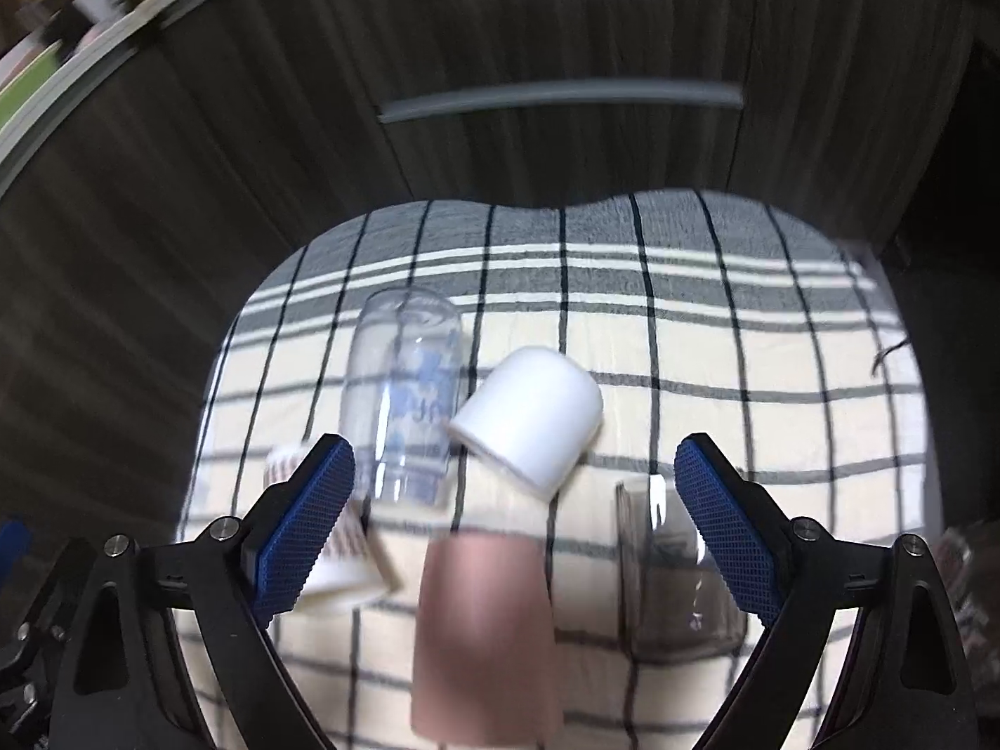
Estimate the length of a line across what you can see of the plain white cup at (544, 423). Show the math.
Physical size ≈ 6.7 cm
Endpoints: (485, 378), (586, 455)
Size in the image = sqrt((586 - 485)^2 + (455 - 378)^2) = 127 px
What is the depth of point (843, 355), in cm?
24.5
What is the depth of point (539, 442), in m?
0.199
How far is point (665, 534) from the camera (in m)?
0.212
